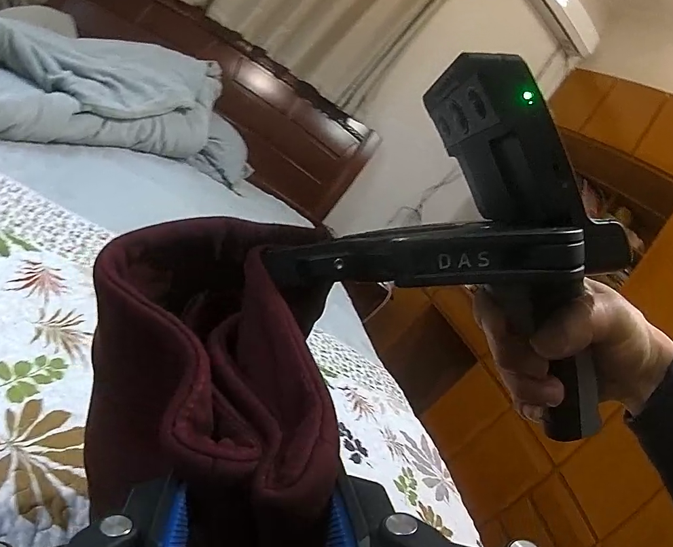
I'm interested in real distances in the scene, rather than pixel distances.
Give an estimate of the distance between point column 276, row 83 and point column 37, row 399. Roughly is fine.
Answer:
Approximately 1.9 m.
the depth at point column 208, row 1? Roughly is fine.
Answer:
Approximately 1.6 m.
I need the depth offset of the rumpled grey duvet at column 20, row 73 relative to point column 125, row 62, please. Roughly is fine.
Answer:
Approximately -0.3 m.
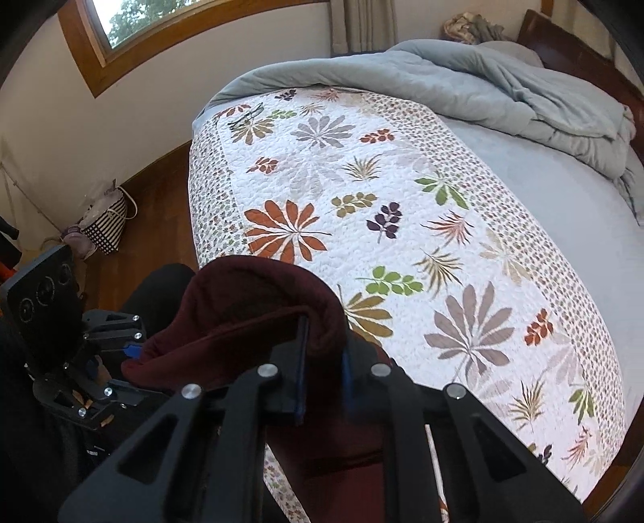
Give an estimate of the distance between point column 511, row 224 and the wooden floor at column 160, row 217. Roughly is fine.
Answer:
Approximately 1.6 m.
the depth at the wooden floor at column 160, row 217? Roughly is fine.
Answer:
Approximately 1.2 m.
